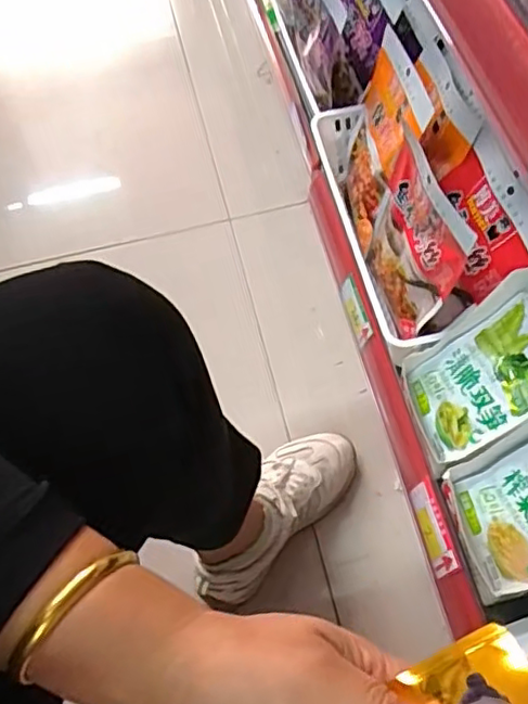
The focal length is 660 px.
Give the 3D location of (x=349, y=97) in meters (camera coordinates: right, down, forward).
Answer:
(0.107, -0.314, 0.832)

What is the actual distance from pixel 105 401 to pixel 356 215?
408 mm

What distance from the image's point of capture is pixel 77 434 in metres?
0.466

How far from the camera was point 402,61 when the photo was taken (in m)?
0.673

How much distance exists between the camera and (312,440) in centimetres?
80.0

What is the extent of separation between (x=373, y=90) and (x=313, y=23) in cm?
11.6

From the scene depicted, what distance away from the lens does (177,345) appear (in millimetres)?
443

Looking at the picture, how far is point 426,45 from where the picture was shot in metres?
0.735

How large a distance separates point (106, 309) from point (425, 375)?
340 mm

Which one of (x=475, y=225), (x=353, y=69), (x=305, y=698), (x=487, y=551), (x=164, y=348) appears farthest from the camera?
(x=353, y=69)

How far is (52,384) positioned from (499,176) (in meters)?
0.431

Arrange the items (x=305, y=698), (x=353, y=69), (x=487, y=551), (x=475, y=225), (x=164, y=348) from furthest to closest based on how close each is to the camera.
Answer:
(x=353, y=69) > (x=475, y=225) > (x=487, y=551) > (x=164, y=348) > (x=305, y=698)

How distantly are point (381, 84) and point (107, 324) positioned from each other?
1.549 ft

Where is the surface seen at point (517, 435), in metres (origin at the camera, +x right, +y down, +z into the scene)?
(0.218, 0.072, 0.549)

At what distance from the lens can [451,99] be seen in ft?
2.217

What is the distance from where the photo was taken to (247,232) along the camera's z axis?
1095mm

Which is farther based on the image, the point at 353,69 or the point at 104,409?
the point at 353,69

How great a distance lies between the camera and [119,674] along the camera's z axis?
263 millimetres

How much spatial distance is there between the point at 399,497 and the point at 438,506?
0.194 meters

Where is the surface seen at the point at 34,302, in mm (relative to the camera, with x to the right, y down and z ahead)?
(-128, -27, 392)

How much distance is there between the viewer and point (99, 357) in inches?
17.06

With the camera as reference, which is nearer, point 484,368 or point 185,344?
point 185,344

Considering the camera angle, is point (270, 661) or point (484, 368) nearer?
point (270, 661)
